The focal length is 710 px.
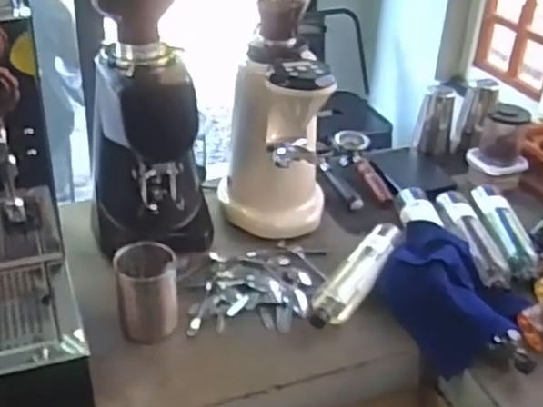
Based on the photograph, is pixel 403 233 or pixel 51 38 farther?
pixel 51 38

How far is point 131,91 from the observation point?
1104 mm

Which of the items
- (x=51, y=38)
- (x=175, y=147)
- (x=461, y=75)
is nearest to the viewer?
(x=175, y=147)

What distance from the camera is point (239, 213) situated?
55.31 inches

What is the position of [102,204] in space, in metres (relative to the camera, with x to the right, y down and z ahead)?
(-0.310, 0.002, 1.282)

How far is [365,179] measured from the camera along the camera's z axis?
5.012ft

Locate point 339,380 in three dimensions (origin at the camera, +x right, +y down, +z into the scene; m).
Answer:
(0.106, 0.275, 1.100)

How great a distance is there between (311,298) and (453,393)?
0.268 m

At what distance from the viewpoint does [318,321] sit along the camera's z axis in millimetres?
1118

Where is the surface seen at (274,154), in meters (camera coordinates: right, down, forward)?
(0.005, -0.085, 1.236)

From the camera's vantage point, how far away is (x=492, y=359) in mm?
1075

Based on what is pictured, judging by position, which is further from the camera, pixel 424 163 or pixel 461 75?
pixel 461 75

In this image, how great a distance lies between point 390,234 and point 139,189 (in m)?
0.463

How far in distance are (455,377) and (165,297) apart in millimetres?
469

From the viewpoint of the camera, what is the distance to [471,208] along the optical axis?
1.367m

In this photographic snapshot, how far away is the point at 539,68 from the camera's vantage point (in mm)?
1861

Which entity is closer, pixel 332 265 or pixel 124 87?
pixel 124 87

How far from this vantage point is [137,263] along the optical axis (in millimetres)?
1087

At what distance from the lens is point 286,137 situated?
1.287 meters

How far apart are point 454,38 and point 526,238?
0.910m

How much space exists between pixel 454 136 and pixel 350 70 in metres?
0.689

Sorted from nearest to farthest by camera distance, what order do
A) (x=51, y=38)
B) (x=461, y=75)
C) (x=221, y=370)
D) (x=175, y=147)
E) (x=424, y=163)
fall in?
(x=221, y=370)
(x=175, y=147)
(x=424, y=163)
(x=461, y=75)
(x=51, y=38)

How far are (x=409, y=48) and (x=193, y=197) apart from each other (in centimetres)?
113.1
